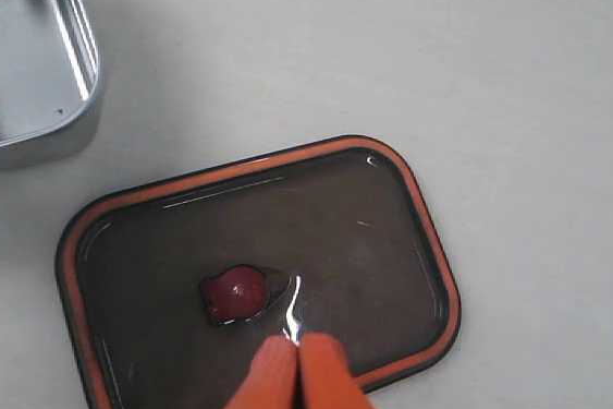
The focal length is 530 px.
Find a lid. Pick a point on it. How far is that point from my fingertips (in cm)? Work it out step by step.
Where the fingertips would meet: pixel (300, 374), depth: about 12.0 cm
Lid: pixel (313, 238), depth: about 33.4 cm
Ahead = object depth - fingertip depth = 33.4 - 12.0 = 21.4 cm
Right of the fingertips: about 0.7 cm
Down from the fingertips: about -2.8 cm
Straight-line distance = sqrt(ahead^2 + right^2 + down^2) = sqrt(21.4^2 + 0.7^2 + (-2.8)^2) = 21.6 cm
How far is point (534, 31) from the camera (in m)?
0.407
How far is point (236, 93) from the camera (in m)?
0.349
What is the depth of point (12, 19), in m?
0.329
